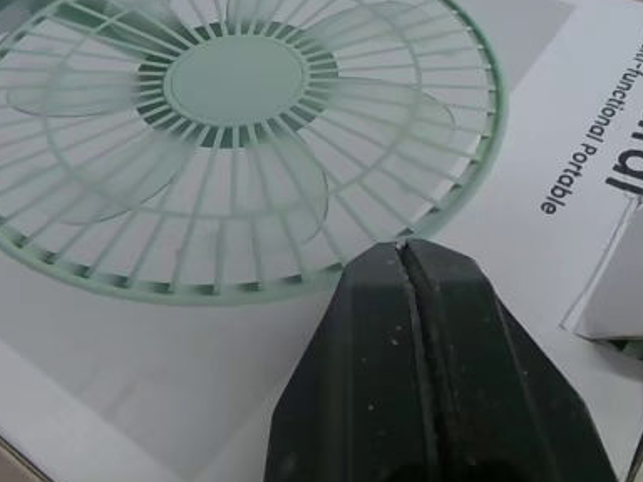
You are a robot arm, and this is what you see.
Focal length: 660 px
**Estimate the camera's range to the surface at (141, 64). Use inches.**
It's roughly 5.7in from the lens.

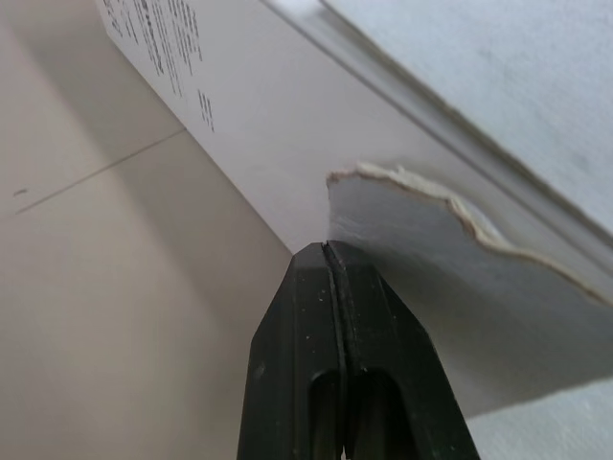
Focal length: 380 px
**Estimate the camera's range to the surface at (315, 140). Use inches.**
It's roughly 3.3in from the lens.

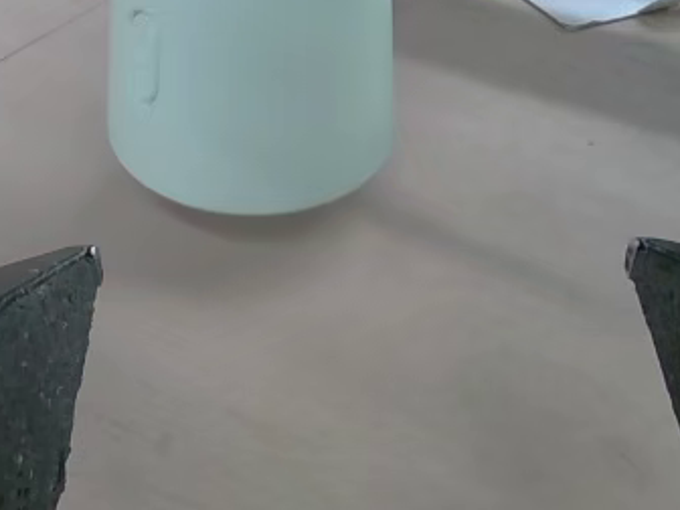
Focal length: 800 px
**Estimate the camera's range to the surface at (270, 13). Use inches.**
It's roughly 7.1in from the lens.

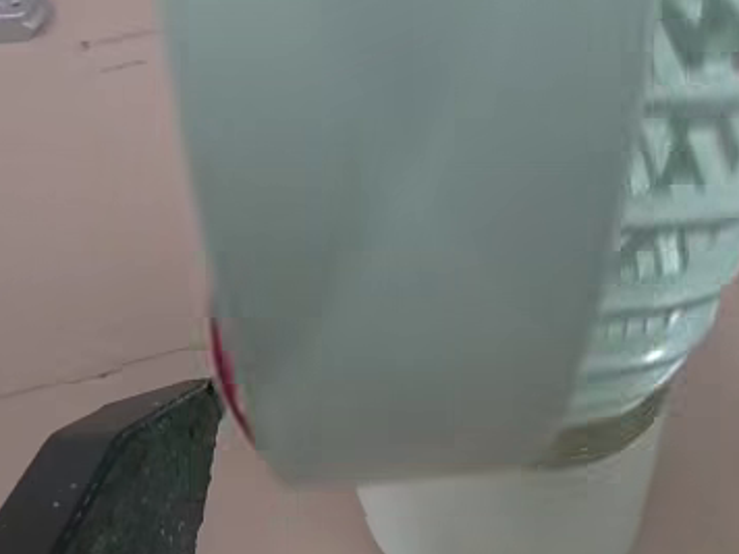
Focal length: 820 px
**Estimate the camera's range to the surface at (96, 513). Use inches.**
It's roughly 2.7in from the lens.

